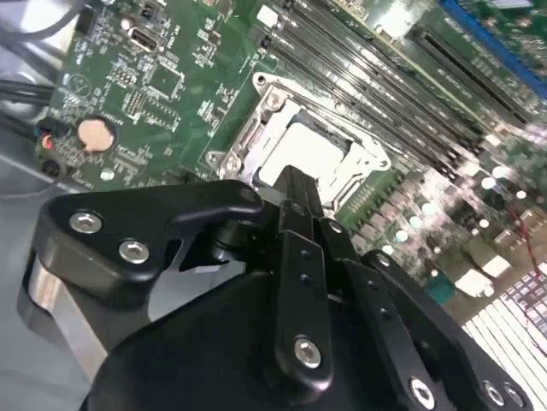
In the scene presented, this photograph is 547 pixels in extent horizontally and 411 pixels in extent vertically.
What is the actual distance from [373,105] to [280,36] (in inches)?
2.65

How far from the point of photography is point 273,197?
0.13 meters

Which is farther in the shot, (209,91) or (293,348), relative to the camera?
(209,91)

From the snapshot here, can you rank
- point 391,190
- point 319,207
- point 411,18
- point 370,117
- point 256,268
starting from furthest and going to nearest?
point 391,190 → point 370,117 → point 411,18 → point 319,207 → point 256,268

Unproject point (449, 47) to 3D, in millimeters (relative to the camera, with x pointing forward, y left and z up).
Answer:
(185, -98, 86)

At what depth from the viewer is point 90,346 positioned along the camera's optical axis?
0.209 ft

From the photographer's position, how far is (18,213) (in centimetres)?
18.0

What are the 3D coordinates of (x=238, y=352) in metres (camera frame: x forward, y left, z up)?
(0.065, 0.006, -0.029)

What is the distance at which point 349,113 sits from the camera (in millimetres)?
204

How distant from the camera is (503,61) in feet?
0.63

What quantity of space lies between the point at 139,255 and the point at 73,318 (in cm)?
1.8

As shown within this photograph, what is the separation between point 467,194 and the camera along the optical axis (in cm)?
23.6

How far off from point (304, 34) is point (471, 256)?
19.3 cm

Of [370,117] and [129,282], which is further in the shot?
[370,117]

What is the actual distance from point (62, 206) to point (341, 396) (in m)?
0.07

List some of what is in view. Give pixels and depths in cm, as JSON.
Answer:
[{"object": "motherboard", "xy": [155, 77], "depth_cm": 19.2}]

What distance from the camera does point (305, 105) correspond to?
20.0 cm

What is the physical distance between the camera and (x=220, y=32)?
182 mm
